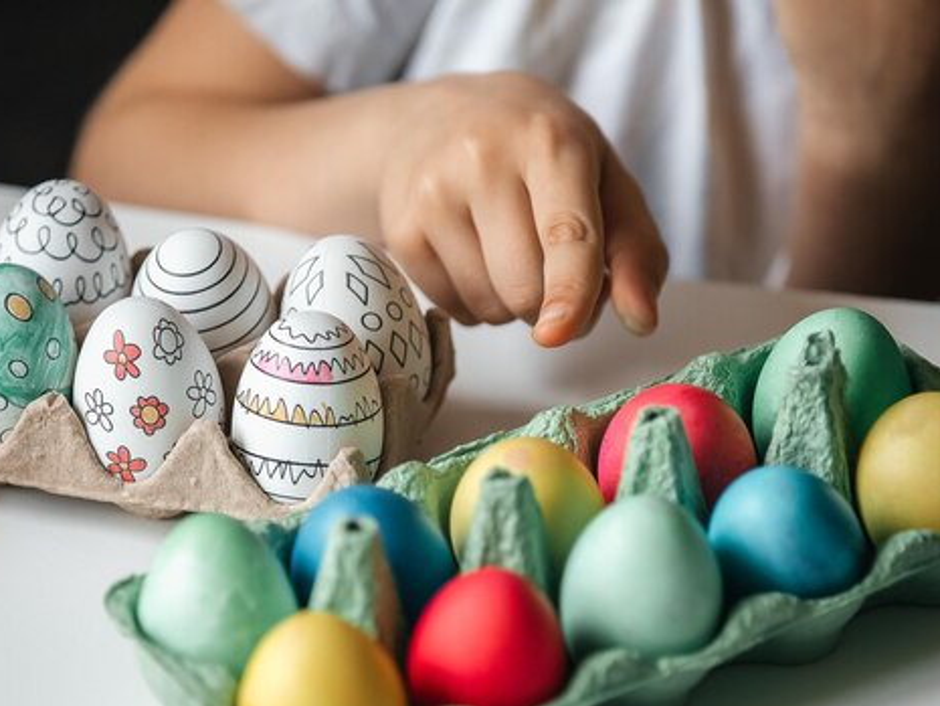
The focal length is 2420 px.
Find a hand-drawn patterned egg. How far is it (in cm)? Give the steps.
Pixel: (306, 405)
Opposite edges: (279, 500), (330, 314)
Apparent size = √((330 − 279)² + (500 − 314)²) = 193 px
Real size ≈ 5.5 cm
Depth = focal length × real size / apparent size = 2420 × 5.5 / 193 = 69.0 cm
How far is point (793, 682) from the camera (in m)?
0.66
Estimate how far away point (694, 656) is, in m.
0.62
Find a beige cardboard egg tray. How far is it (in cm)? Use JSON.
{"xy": [189, 460], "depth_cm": 69.3}
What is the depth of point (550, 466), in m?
0.65
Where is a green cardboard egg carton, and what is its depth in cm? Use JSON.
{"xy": [524, 553], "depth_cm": 62.6}
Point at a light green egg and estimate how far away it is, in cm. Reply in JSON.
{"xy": [1, 353], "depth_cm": 70.6}
